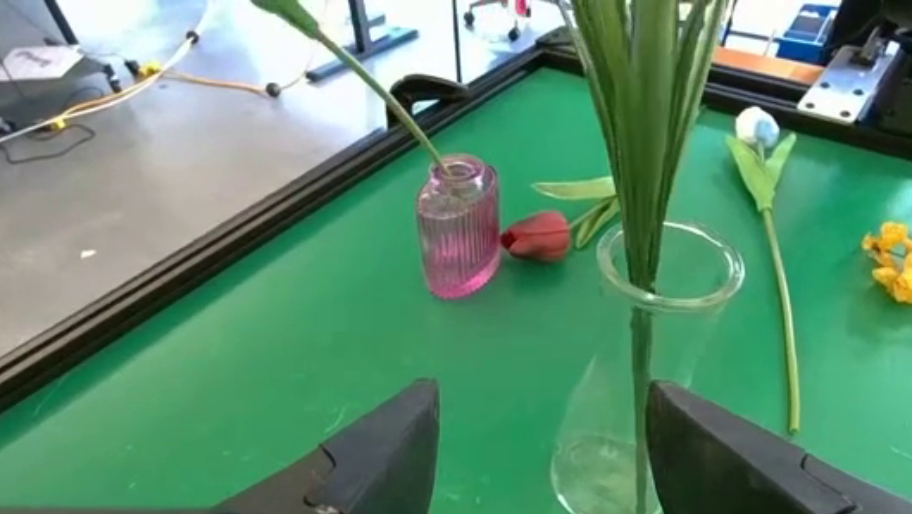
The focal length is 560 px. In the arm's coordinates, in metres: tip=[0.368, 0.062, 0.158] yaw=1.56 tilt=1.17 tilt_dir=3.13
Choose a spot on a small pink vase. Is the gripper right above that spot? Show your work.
Small pink vase: at (457, 226)
Spot straight below the gripper: below the image
Offset right in the image ~ -0.029 m
Offset up in the image ~ 0.216 m
Image right, in the arm's axes = (cos(yaw), sin(yaw)) = (cos(1.56), sin(1.56)) = (0.011, 1.000)
Image up, in the arm's axes = (-sin(yaw), cos(yaw)) = (-1.000, 0.011)
Move = offset right * image right + offset up * image up = -0.029 * (0.011, 1.000) + 0.216 * (-1.000, 0.011) = (-0.216, -0.027) m
Goal = tip + move = (0.368, 0.062) + (-0.216, -0.027) = (0.152, 0.035) m
Distance to move = sqrt((-0.216)**2 + (-0.027)**2) = 0.218 m
Lined up (within 0.02 m)? 0.218 >= 0.02, so no
